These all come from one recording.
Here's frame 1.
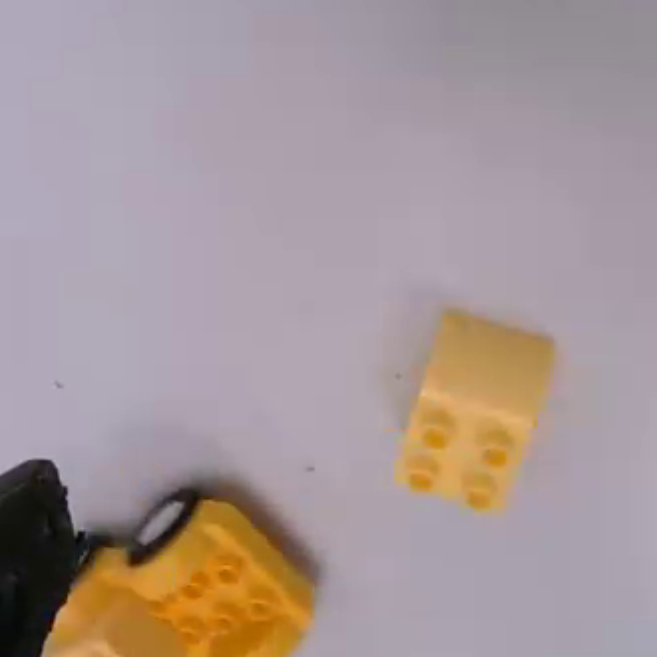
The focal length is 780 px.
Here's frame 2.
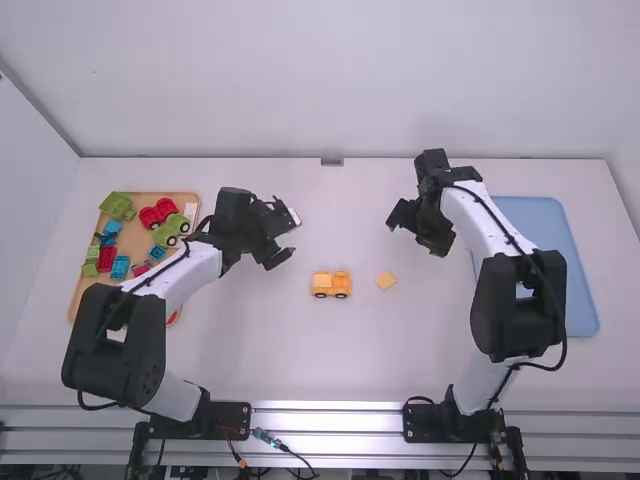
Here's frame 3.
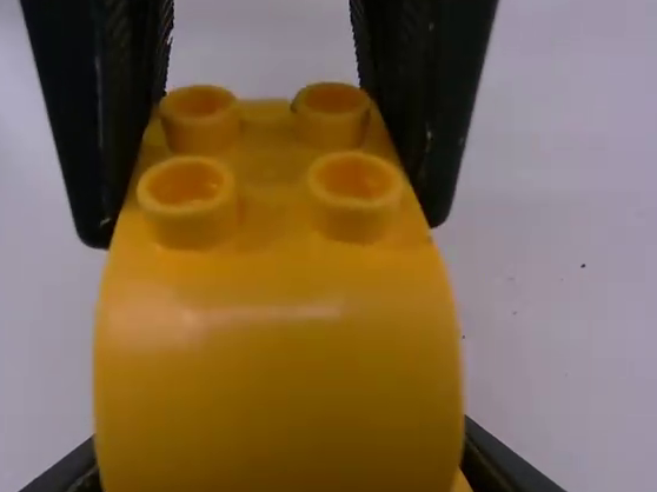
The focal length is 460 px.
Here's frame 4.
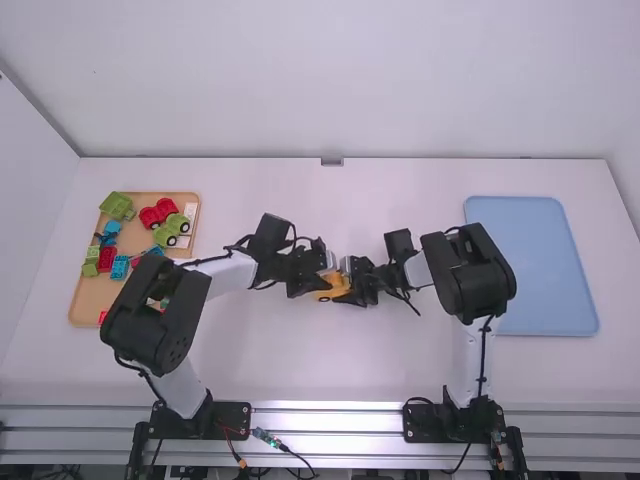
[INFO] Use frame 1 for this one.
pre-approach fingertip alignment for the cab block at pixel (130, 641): Left: 9.9 cm and down: 15.2 cm
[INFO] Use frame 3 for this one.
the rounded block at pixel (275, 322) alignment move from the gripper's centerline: Left: 0.2 cm and up: 4.9 cm
